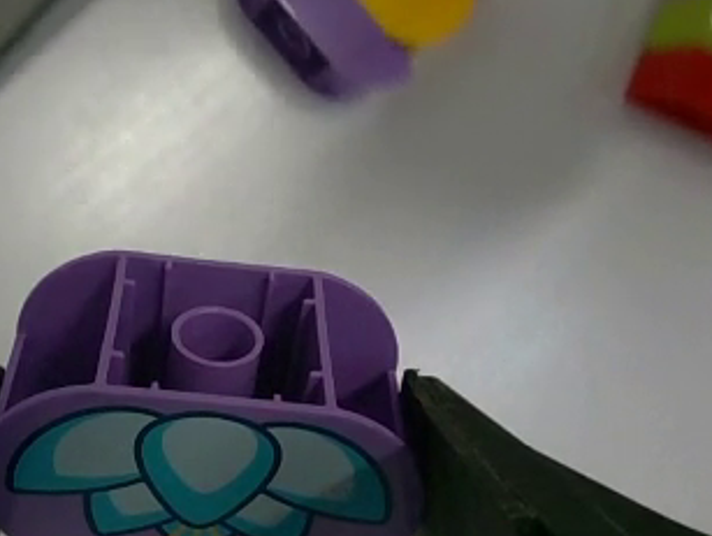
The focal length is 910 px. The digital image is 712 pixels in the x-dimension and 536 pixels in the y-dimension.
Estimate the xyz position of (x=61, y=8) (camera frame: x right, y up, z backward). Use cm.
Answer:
(-9.1, 8.1, -27.3)

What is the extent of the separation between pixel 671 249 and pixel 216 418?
274 millimetres

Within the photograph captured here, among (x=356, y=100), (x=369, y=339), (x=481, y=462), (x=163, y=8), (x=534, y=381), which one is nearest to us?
(x=481, y=462)

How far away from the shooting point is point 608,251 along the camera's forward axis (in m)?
0.34

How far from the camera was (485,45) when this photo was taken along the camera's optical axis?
32.5cm

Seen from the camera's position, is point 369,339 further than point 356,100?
No

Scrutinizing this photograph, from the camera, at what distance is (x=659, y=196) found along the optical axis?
0.35 metres

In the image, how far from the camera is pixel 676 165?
1.159ft

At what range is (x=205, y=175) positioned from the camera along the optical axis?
0.954 feet

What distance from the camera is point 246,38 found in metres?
0.29

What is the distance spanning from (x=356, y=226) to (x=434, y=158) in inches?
1.46

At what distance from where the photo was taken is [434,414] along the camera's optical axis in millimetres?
124

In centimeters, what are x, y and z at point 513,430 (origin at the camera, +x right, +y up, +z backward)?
(5.5, -5.8, -33.2)

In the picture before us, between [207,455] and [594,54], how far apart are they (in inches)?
10.41

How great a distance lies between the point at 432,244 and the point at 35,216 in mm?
133

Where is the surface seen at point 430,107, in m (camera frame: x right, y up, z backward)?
(0.025, 0.055, -0.318)

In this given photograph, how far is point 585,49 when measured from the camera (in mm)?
339

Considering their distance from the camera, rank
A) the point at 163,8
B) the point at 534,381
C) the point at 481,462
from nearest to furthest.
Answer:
1. the point at 481,462
2. the point at 163,8
3. the point at 534,381

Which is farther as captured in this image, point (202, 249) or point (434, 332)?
point (434, 332)

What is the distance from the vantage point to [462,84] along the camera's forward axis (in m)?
0.32

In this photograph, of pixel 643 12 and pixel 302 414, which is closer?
pixel 302 414

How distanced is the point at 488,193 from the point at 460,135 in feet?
0.07
